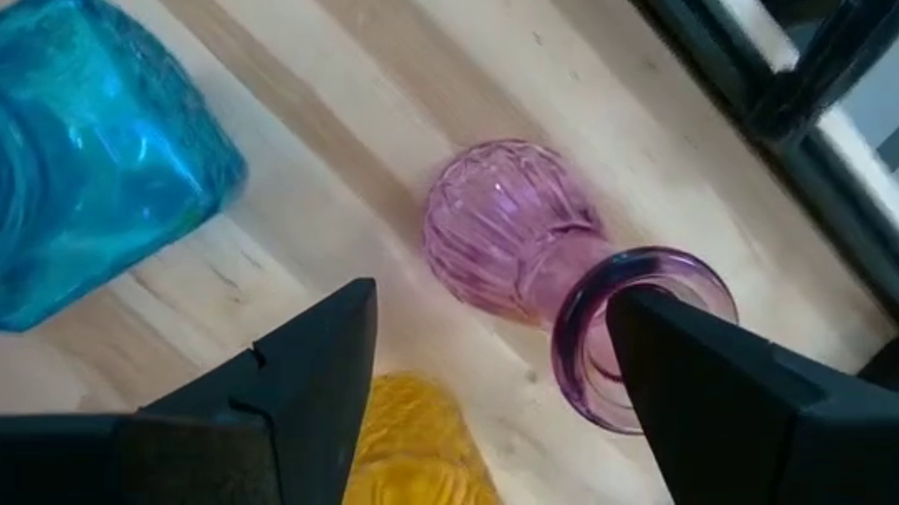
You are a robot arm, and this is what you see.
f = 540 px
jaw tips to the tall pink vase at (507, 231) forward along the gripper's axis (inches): 4
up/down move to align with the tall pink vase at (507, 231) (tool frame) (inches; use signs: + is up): -1
